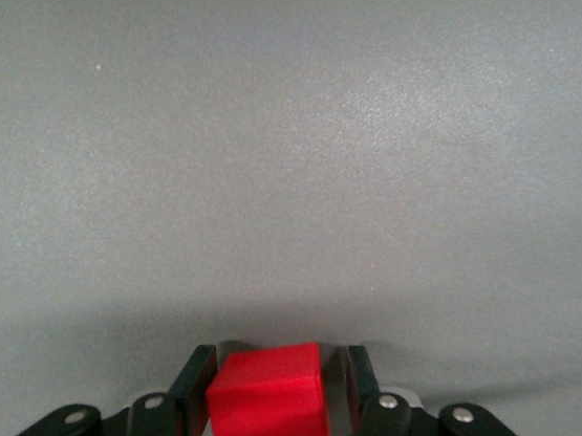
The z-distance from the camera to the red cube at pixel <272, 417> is 11.9 cm.
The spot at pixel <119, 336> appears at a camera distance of 16.1 cm.
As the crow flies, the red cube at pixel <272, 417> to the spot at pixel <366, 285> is 6.2 cm.
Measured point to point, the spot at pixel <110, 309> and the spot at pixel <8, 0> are 13.1 cm apart.
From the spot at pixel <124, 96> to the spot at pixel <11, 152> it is 5.1 cm.
